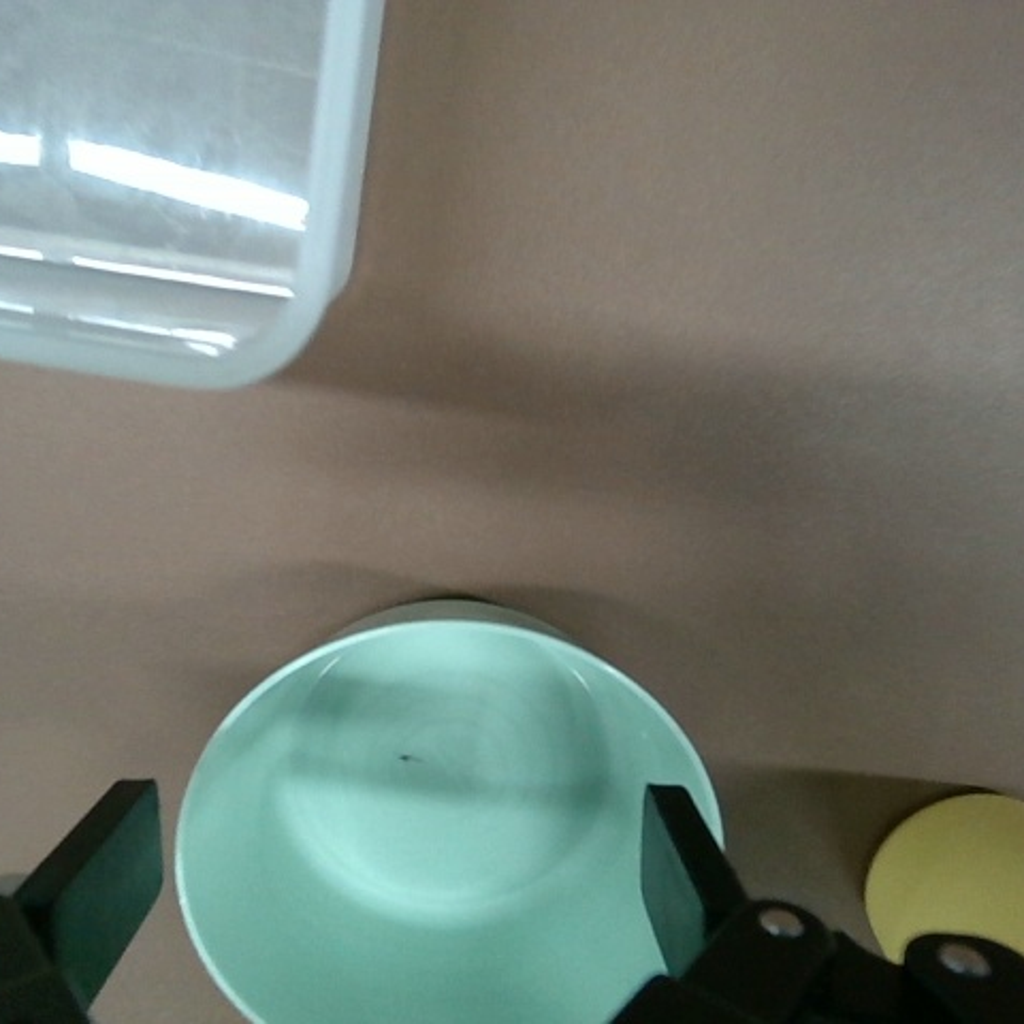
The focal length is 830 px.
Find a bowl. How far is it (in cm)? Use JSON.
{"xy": [410, 830], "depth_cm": 22.5}
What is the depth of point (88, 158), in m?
0.18
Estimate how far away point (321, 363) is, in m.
0.20
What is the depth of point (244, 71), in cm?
17.9
